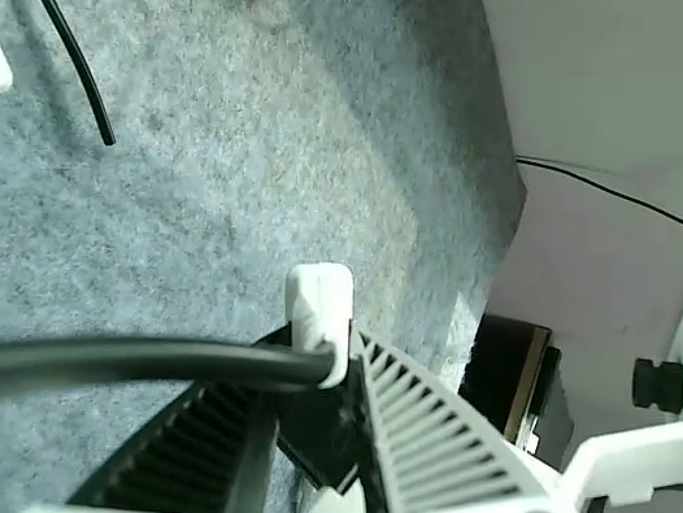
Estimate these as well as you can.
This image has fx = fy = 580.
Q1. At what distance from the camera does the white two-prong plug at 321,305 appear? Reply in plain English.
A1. Around 11.5 cm.

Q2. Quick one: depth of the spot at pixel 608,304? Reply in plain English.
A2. Its depth is about 83.5 cm.

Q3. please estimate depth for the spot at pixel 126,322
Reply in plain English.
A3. 22.1 cm.

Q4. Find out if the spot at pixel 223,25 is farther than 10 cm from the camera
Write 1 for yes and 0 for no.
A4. 1

